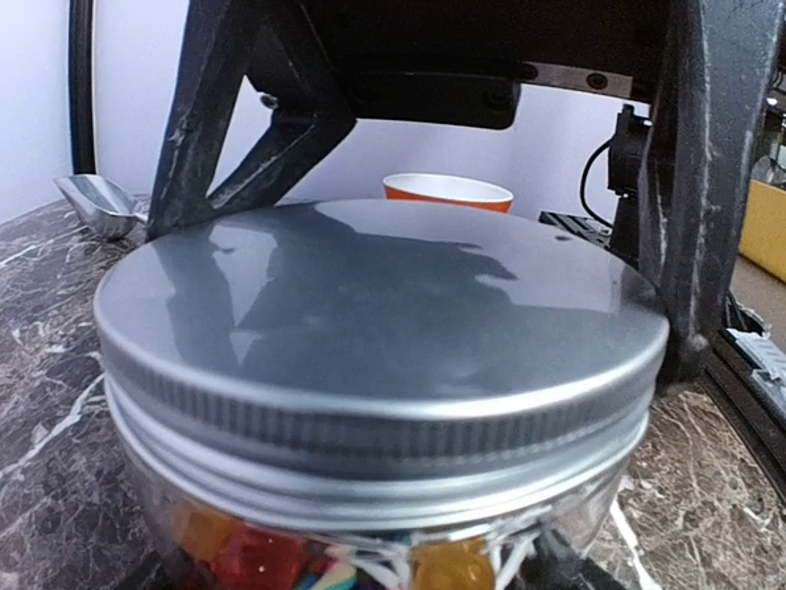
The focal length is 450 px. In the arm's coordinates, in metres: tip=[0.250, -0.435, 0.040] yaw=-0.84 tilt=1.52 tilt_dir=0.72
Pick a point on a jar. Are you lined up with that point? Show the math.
Jar: pixel (380, 401)
Spot straight below the gripper: (363, 559)
Gap right in the picture ≈ -0.003 m
Gap up in the picture ≈ -0.028 m (measured in the arm's xy plane; from this camera angle, the point appears above the landing spot)
Picture right, in the arm's axes = (cos(yaw), sin(yaw)) = (cos(-0.84), sin(-0.84)) = (0.667, -0.745)
Picture up, in the arm's axes = (-sin(yaw), cos(yaw)) = (0.745, 0.667)
Move = gap right * picture right + gap up * picture up = -0.003 * (0.667, -0.745) + (-0.028) * (0.745, 0.667) = (-0.023, -0.016) m
New position = tip + move = (0.250, -0.435) + (-0.023, -0.016) = (0.227, -0.451) m
Length of the move = sqrt((-0.023)^2 + (-0.016)^2) = 0.028 m
Lined up (within 0.02 m)? 0.028 >= 0.02, so no
